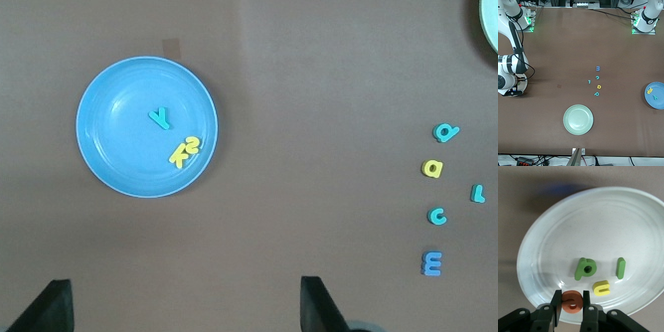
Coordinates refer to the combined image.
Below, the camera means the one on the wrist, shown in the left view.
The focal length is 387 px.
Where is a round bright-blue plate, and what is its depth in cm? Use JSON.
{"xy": [119, 155], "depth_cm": 56.1}
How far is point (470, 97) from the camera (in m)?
0.558
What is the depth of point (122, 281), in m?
0.580
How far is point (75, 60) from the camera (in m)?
0.554
